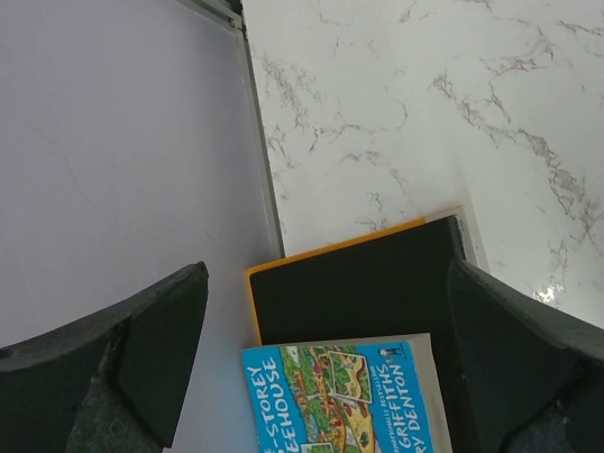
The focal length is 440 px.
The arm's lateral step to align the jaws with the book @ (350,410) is 2 cm right.
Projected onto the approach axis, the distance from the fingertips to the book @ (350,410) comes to 2 cm.
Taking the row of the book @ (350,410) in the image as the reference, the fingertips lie above it.
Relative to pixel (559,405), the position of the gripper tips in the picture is higher.
